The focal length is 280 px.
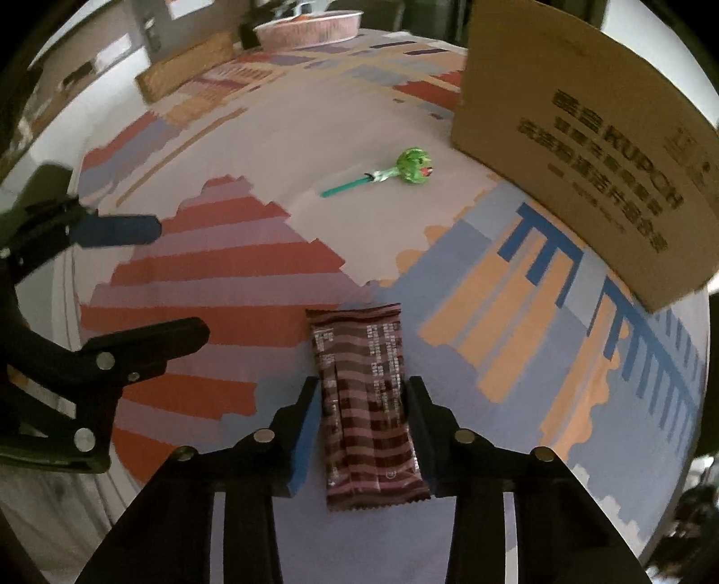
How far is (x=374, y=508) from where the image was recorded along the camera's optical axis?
104 mm

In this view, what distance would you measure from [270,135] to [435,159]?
0.15 metres

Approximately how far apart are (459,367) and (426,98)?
11.44 inches

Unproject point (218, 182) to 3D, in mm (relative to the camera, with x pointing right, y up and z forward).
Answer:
(-121, 106, 191)

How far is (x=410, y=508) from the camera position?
103mm

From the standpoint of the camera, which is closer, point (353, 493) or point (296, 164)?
point (353, 493)

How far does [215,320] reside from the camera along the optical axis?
14.3 centimetres

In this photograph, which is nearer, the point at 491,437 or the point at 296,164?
the point at 491,437

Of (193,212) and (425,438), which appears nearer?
(425,438)

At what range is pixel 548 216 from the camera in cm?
16.7

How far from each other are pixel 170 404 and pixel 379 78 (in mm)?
406

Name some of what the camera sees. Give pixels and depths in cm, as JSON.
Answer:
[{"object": "brown striped foil snack packet", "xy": [366, 400], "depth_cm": 11.5}]

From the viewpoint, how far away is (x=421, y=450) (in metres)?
0.08

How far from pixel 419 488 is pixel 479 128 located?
0.753 ft

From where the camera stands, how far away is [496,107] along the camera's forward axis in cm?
13.5

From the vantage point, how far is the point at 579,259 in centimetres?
15.2

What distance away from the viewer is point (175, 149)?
0.23m

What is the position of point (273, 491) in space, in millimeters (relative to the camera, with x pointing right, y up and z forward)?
(-25, -50, 61)
